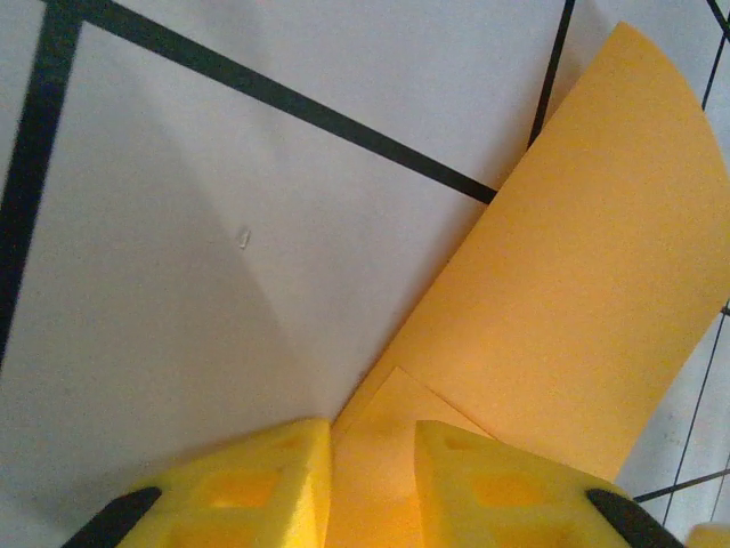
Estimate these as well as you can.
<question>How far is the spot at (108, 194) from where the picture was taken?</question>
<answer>Approx. 63 mm</answer>
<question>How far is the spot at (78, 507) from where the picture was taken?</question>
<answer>Approx. 69 mm</answer>
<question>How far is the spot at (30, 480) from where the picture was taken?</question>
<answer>Approx. 64 mm</answer>
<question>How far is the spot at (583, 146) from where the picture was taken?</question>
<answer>Approx. 110 mm</answer>
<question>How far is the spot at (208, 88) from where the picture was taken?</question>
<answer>Approx. 69 mm</answer>
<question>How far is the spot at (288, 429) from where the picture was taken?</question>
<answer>Approx. 84 mm</answer>
